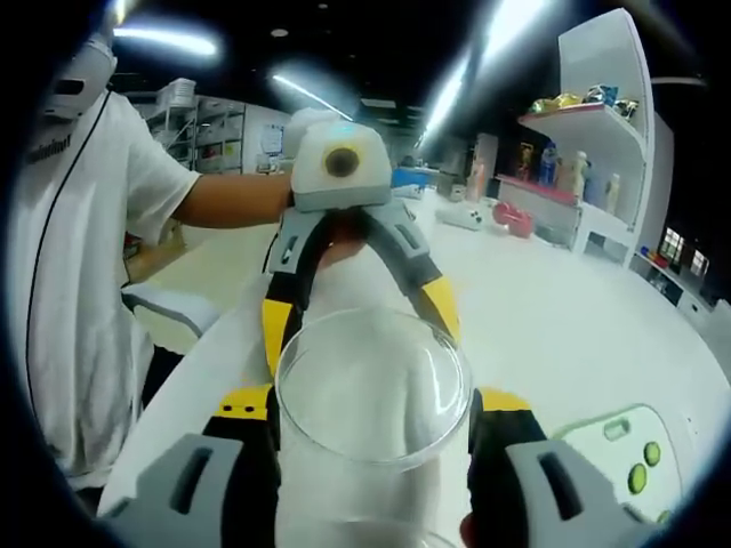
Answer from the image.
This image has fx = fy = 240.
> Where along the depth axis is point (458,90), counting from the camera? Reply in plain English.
From the viewpoint of this photo, point (458,90) is 140.8 in away.
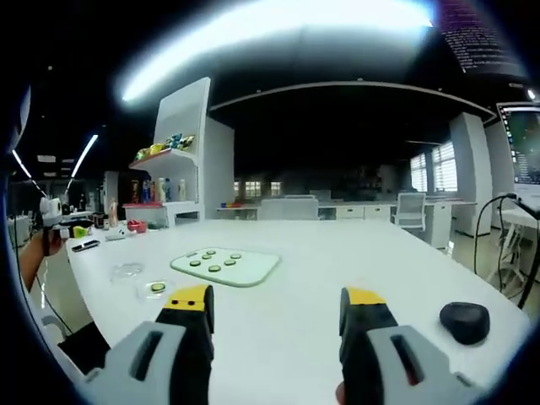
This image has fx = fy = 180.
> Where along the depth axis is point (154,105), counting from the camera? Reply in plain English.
From the viewpoint of this photo, point (154,105) is 99.8 in away.
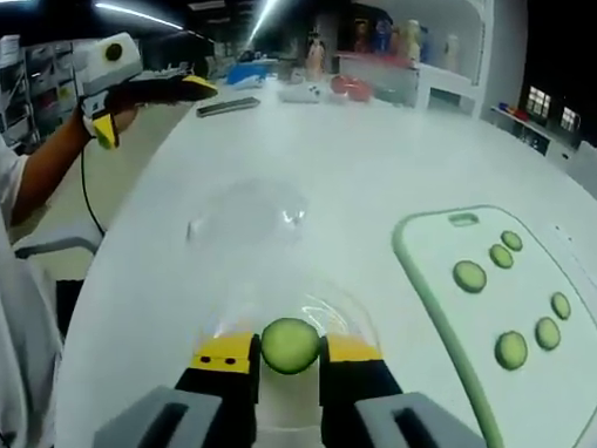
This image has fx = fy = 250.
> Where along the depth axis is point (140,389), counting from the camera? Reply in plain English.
From the viewpoint of this photo, point (140,389) is 3.9 in away.
